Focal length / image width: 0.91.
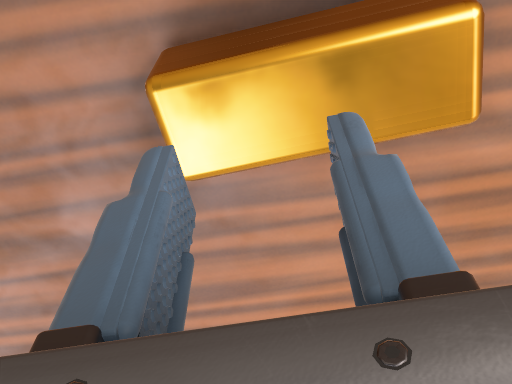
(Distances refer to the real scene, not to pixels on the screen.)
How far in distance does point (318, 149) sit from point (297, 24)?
2.04 inches

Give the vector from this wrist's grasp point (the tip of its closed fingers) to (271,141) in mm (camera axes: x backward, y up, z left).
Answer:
(-38, 13, -6)

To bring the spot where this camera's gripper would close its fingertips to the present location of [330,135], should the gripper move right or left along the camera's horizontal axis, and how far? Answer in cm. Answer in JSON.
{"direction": "right", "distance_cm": 2.1}

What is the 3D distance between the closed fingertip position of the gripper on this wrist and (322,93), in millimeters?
48

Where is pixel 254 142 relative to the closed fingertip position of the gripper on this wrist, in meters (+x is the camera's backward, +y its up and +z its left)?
(-0.039, 0.012, 0.001)

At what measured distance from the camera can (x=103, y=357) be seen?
2.67 inches

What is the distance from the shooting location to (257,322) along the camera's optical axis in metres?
0.07

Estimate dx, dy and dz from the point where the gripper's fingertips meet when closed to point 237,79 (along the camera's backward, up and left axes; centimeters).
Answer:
(-2.4, 3.5, 0.7)

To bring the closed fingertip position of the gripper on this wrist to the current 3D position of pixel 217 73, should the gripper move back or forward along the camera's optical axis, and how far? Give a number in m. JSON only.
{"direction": "forward", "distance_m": 0.023}

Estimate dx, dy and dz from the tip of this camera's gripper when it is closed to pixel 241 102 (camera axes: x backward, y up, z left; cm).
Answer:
(-2.9, 2.7, 0.6)

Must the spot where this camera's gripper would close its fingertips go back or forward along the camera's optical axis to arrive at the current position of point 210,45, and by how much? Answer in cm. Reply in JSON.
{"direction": "forward", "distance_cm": 4.3}

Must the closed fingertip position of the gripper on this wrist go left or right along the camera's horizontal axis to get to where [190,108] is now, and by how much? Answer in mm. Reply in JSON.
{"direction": "left", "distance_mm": 26}

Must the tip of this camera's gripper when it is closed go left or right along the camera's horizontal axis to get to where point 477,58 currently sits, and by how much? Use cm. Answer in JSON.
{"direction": "right", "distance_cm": 8.2}

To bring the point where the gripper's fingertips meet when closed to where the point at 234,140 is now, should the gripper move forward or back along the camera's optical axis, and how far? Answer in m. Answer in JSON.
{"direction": "forward", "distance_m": 0.038}

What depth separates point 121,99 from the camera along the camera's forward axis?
0.752 ft

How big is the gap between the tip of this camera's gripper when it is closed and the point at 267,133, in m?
0.04

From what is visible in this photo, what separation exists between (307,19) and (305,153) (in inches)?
2.19

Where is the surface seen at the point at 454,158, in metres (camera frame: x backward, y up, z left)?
(-0.248, 0.018, -0.105)

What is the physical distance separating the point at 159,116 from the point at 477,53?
123 mm

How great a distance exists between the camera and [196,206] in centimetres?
26.5
